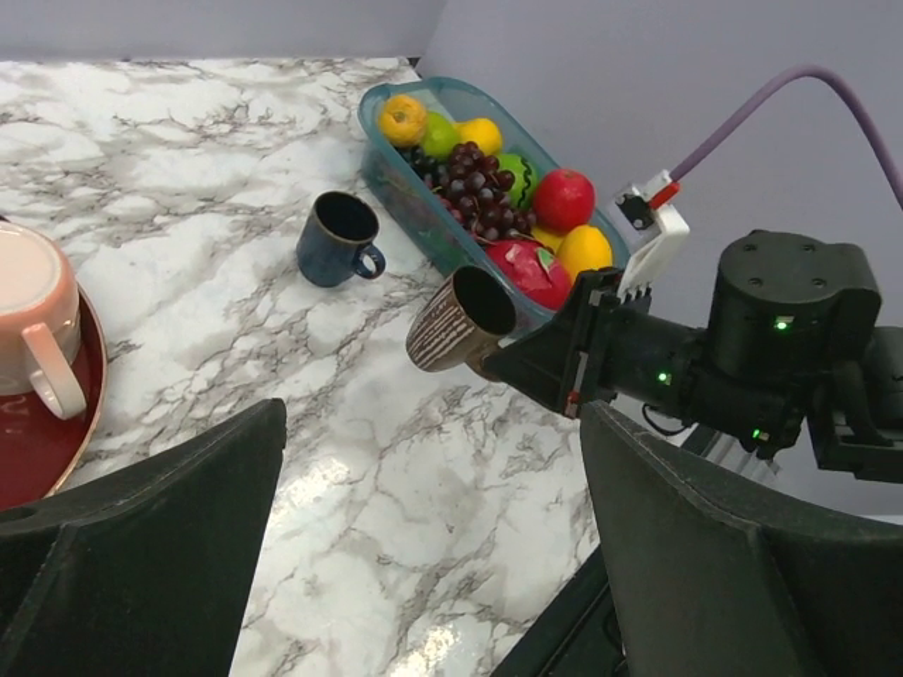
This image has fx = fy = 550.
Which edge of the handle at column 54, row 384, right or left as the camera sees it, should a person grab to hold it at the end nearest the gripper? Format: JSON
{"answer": "right"}
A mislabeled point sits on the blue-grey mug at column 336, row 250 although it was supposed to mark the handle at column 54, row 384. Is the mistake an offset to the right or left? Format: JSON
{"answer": "right"}
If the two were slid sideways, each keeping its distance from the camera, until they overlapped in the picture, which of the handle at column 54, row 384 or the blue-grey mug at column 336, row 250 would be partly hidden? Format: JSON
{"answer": "the blue-grey mug"}
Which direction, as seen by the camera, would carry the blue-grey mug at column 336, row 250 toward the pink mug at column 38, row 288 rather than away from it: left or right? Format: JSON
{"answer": "left"}
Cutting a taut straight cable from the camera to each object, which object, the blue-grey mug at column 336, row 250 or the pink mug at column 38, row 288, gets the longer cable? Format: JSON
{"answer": "the blue-grey mug"}
